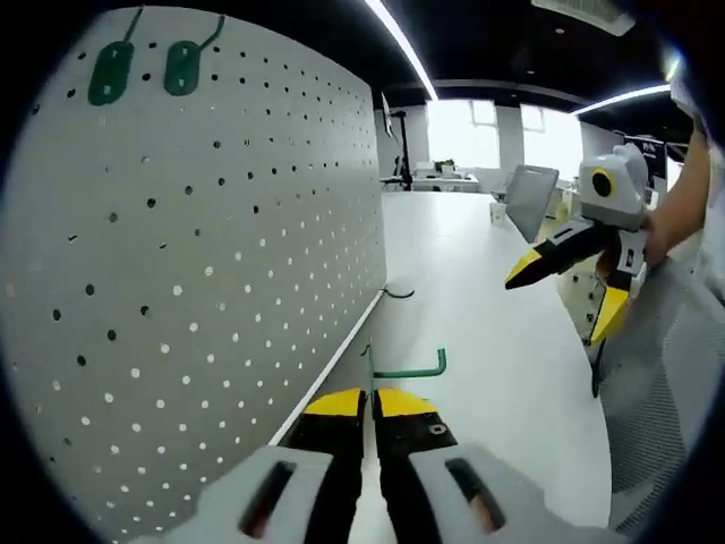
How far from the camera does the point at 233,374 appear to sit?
0.15 meters

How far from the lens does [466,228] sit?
2.574ft

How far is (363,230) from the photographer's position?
1.110 ft

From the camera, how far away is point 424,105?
4195 millimetres

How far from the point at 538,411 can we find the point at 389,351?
207mm

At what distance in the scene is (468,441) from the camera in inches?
6.82

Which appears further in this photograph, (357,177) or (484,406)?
(357,177)

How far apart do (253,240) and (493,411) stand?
0.28m

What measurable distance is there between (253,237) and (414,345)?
0.24 meters

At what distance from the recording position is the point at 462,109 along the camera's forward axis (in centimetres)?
396.6

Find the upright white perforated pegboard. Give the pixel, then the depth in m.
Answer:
(215, 251), 0.131 m

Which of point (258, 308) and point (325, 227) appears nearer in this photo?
point (258, 308)

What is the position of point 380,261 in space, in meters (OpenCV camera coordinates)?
(0.026, -0.028, 0.420)

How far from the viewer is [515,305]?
35.6cm

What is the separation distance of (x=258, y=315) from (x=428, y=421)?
0.15m

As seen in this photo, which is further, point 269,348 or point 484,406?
point 484,406

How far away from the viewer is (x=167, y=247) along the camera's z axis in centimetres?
9.7

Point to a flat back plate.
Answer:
(369, 372)

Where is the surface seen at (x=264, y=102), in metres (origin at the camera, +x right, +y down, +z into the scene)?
(-0.079, -0.137, 0.138)
